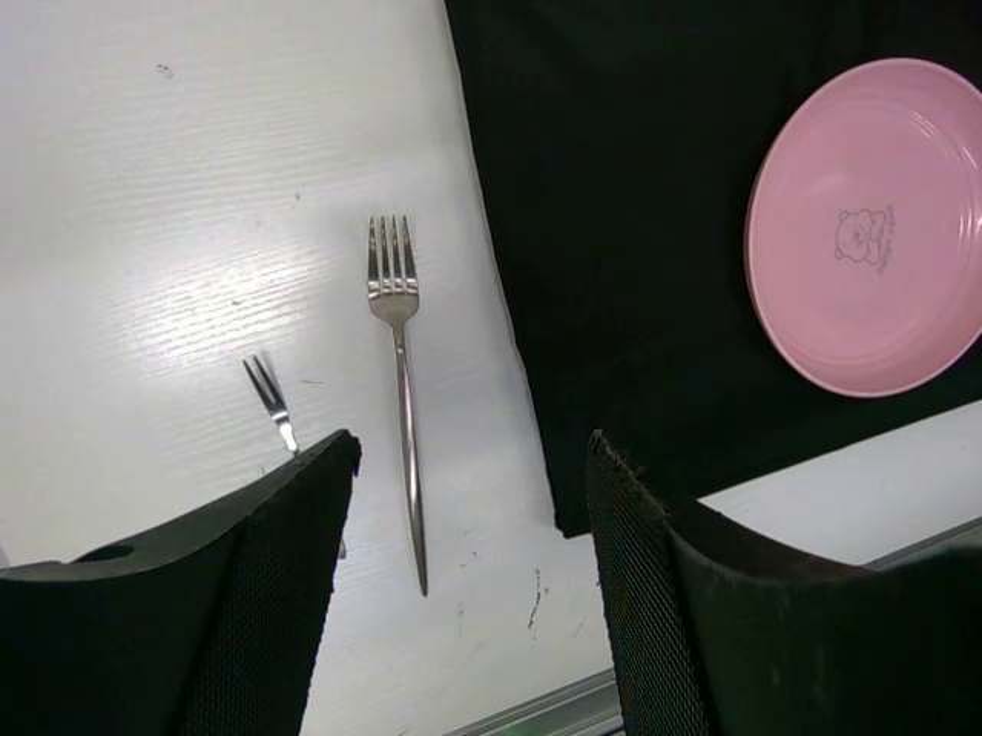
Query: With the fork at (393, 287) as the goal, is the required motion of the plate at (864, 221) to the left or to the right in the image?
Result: left
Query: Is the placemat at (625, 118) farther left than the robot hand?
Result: no
